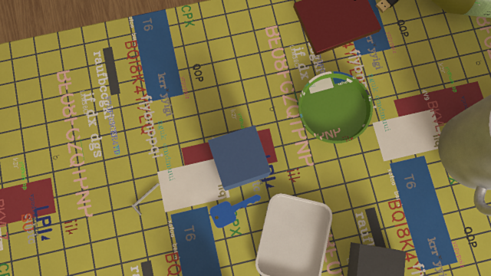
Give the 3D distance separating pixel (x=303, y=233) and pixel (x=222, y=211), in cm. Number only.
9
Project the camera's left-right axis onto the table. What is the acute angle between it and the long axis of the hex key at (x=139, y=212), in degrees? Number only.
43
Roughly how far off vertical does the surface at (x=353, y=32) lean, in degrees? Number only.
90
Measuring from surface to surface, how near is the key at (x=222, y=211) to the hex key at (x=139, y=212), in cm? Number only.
6
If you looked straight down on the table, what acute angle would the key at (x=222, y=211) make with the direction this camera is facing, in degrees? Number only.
64
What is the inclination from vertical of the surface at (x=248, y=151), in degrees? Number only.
90
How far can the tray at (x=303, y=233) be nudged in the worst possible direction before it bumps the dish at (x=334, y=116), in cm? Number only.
7
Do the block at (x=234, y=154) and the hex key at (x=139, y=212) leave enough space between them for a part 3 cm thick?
Yes
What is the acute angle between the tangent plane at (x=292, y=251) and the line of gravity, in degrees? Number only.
90
